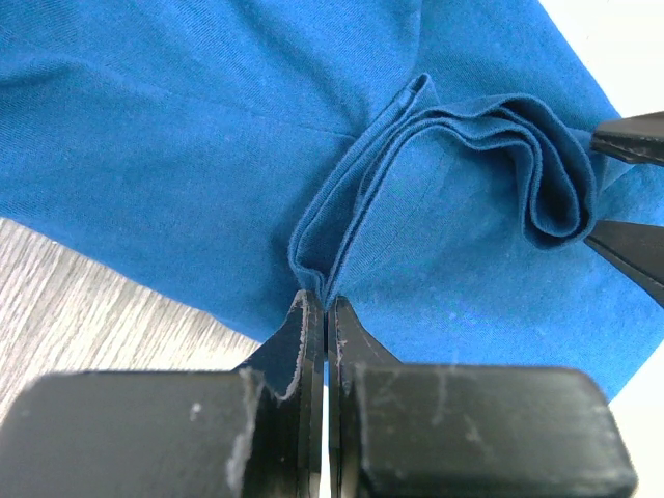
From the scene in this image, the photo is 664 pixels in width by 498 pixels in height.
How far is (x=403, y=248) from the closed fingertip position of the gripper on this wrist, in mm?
38

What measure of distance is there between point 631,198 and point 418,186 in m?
0.115

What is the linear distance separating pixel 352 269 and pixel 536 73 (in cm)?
12.4

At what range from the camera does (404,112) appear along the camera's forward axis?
0.503 ft

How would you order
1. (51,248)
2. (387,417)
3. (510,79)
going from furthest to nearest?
(510,79), (51,248), (387,417)

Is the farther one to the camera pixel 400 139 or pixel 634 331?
pixel 634 331

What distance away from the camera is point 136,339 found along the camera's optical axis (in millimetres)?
169

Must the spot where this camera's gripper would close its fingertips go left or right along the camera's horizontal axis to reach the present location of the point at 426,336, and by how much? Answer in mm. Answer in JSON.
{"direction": "right", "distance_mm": 42}

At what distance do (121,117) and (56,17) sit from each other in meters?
0.036

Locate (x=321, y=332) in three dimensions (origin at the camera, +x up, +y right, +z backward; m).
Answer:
(-0.021, -0.003, -0.106)

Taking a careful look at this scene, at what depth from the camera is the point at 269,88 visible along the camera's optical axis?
5.91 inches

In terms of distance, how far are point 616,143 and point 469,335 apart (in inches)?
3.67

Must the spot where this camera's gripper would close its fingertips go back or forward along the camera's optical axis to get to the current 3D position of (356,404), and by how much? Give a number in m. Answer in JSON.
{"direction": "back", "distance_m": 0.112}

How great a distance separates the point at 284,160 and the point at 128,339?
99 millimetres

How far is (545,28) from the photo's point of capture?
179 mm

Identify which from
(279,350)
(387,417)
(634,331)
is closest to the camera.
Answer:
(387,417)

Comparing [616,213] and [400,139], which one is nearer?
[400,139]

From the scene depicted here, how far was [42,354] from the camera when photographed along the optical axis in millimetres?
161

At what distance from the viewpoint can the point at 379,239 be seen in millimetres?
152

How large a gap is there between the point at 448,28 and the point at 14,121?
163mm

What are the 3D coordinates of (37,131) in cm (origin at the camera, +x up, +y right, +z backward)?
(3.8, -9.4, -12.8)

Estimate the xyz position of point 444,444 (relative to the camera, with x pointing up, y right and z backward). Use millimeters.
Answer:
(-15, 8, -31)

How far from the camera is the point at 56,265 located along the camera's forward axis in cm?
15.6

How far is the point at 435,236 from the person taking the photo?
0.541ft

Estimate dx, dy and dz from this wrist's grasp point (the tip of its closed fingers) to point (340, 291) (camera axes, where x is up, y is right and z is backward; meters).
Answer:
(0.004, 0.006, -0.002)

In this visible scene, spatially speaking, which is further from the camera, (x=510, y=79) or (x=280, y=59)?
(x=510, y=79)

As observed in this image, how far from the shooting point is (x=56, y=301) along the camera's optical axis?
15.9 cm
